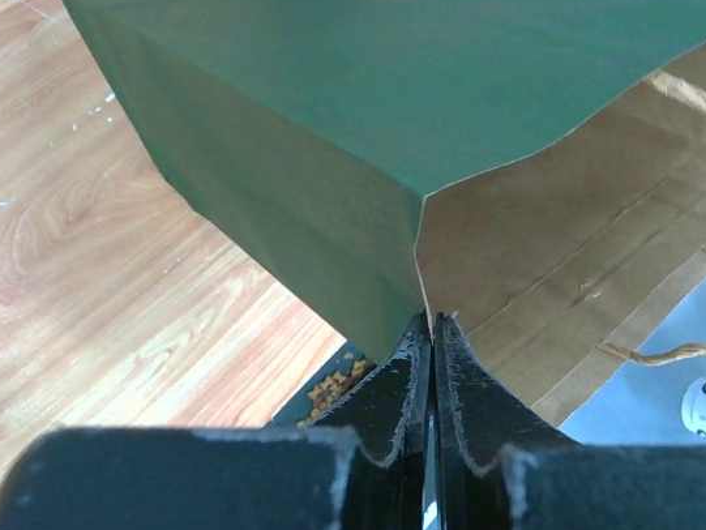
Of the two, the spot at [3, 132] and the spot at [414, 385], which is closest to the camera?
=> The spot at [414, 385]
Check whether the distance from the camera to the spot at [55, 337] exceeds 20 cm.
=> Yes
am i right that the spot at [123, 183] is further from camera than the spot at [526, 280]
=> Yes
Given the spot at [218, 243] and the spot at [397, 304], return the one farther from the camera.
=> The spot at [218, 243]
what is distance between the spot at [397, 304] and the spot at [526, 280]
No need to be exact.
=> 11 cm
